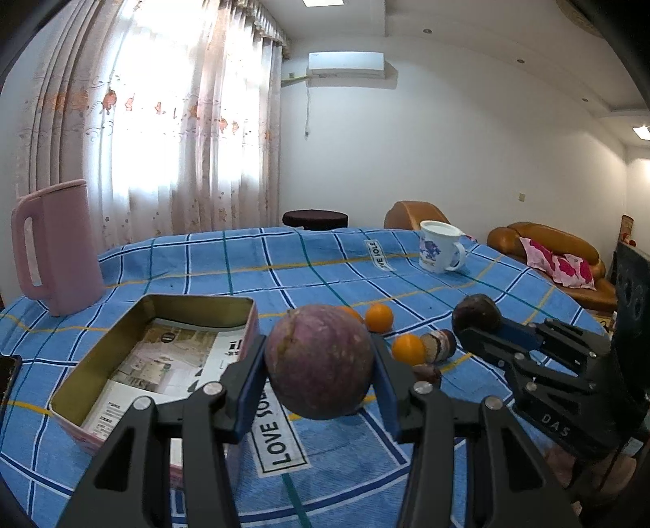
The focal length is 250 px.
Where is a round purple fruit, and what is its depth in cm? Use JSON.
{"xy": [320, 362], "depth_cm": 8.2}
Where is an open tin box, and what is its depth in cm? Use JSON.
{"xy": [170, 358], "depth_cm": 22.1}
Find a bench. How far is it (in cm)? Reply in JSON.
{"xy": [315, 219], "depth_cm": 212.8}
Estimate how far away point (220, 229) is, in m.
1.67
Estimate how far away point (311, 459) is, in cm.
14.0
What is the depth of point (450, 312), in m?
0.32
